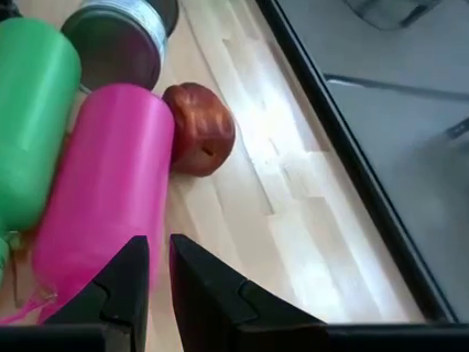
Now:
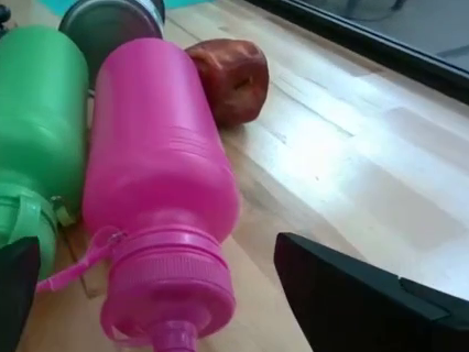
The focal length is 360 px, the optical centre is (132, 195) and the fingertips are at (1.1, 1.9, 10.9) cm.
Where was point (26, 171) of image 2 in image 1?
out of view
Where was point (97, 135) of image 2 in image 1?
[63, 185]
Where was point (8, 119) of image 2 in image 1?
out of view
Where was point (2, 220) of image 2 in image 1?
out of view
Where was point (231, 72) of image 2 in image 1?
[202, 140]
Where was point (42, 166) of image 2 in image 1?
[7, 207]
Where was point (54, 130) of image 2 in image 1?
[27, 170]
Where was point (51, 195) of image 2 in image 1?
[9, 229]
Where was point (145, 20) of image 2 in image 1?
[149, 46]
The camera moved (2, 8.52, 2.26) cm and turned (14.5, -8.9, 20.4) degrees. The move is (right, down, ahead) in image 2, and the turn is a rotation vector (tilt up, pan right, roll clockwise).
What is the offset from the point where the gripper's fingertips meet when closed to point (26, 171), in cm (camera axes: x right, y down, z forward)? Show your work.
Same point in image 1: out of view, so can't triangulate
Estimated depth ≈ 16.3 cm
Right of the camera = (x - centre x) · depth / focal length = (26 - 132) · 16.3 / 360 = -4.8 cm
Down from the camera = (y - centre y) · depth / focal length = (171 - 195) · 16.3 / 360 = -1.1 cm
Offset = (right, down, depth) - fingertips = (-4.8, -1.1, 16.3) - (1.1, 1.9, 10.9) = (-5.9, -3.0, 5.4) cm
If I closed now, would that point be between the fingertips? no
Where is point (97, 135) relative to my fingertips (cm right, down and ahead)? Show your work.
Same point in image 1: (63, 185)
Lens distortion: small
Without the rotation = (63, 185) rotated by (-14.5, 8.9, -20.4) degrees = (135, 291)
Parallax in y = 291 - 135 = 156 px
Pixels from centre = 291 - 195 = 96 px
Depth = (focal length · move down - pixels from centre · move ahead) / parallax = (360 · 8.52 - 96 · 2.26) / 156 = (3067.2 - 216.96) / 156 = 2850.24 / 156 = 18.3 cm
Right of the camera = (x - centre x) · depth / focal length = (97 - 132) · 18.3 / 360 = -1.8 cm
Down from the camera = (y - centre y) · depth / focal length = (135 - 195) · 18.3 / 360 = -3.0 cm
Offset = (right, down, depth) - fingertips = (-1.8, -3.0, 18.3) - (1.1, 1.9, 10.9) = (-2.9, -4.9, 7.4) cm
If I closed now, would that point be between the fingertips? no
